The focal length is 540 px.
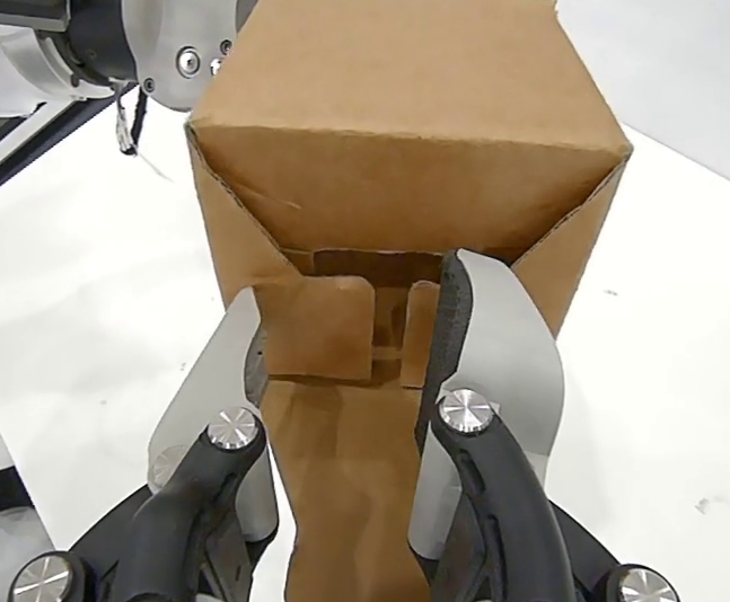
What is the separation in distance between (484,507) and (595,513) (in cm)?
33.0

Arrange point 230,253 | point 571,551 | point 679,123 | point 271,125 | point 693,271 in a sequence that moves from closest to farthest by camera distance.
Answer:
point 571,551
point 271,125
point 230,253
point 693,271
point 679,123

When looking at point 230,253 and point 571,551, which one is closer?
point 571,551

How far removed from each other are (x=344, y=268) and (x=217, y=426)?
59 millimetres

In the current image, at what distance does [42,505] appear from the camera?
16.85 inches

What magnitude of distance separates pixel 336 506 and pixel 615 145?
11.2cm

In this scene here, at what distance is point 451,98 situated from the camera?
0.11 metres

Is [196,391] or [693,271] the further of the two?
[693,271]

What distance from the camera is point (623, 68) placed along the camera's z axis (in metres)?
1.42

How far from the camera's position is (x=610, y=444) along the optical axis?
1.231 feet

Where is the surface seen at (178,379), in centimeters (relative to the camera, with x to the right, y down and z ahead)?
(-16.6, 7.1, 46.0)

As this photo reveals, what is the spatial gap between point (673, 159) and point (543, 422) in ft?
1.52

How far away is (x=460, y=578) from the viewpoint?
0.08m

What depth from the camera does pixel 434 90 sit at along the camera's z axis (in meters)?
0.12

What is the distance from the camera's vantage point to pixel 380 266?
13.6cm

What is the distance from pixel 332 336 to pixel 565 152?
73 millimetres

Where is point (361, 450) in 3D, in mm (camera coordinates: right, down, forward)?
(-4, 43, 150)

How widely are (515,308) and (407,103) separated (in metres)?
0.05

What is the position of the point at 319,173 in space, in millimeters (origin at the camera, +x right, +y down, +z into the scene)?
(-12, -26, 114)

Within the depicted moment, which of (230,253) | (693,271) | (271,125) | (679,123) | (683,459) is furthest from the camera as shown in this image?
(679,123)

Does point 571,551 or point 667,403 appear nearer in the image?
point 571,551

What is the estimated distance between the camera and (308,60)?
0.12 m

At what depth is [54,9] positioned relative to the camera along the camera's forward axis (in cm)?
14.3
